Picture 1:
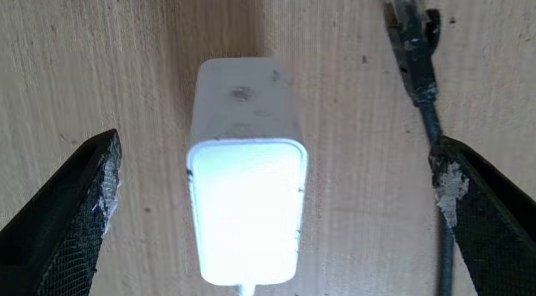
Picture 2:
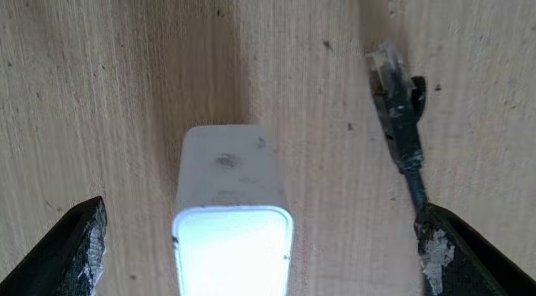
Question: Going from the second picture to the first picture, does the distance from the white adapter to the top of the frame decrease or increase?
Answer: decrease

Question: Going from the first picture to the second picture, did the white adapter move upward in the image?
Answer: no

